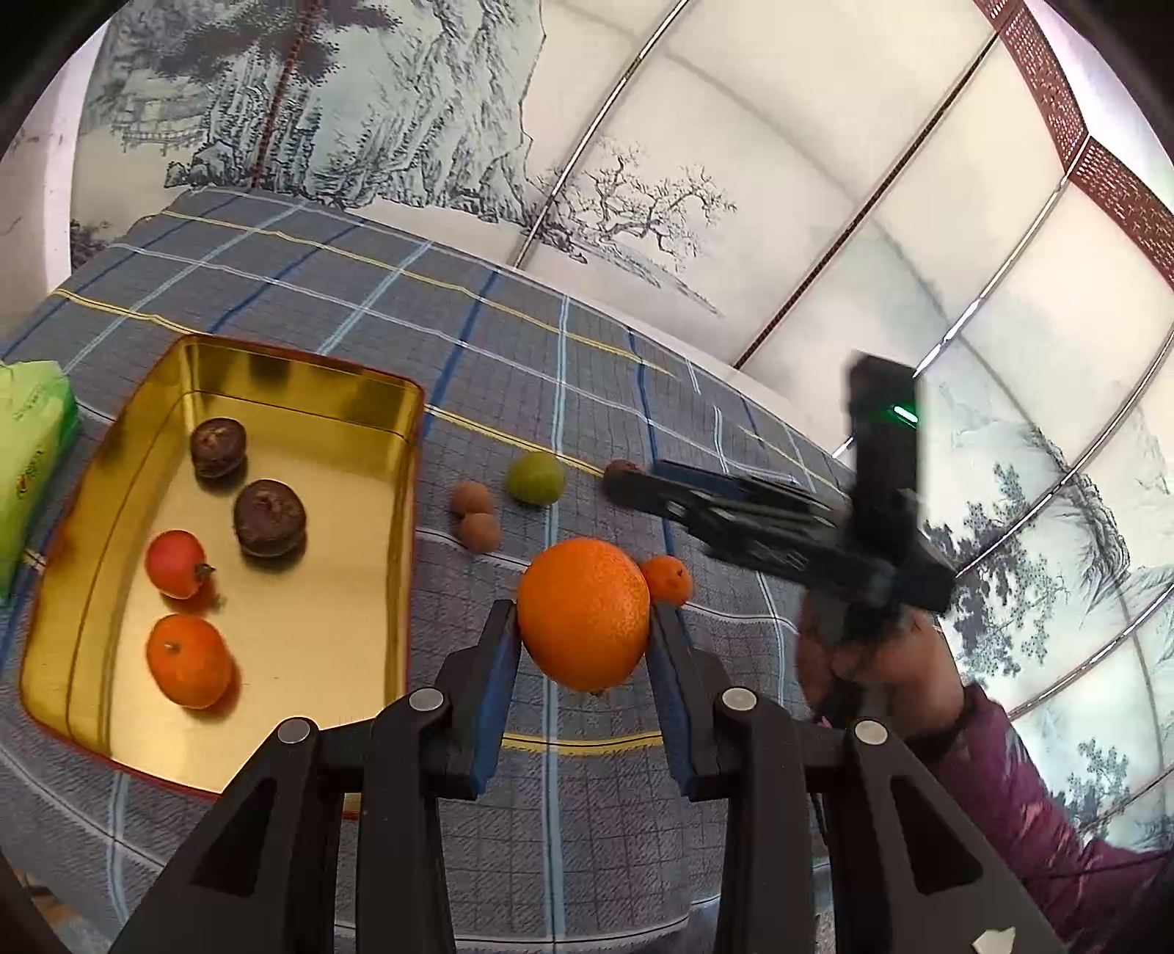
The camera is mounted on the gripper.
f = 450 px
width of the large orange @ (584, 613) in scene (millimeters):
32
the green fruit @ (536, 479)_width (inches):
1.6
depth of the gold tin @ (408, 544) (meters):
0.193
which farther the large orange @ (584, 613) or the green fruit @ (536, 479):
green fruit
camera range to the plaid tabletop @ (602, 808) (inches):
7.7
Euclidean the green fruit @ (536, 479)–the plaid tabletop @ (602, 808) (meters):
0.201
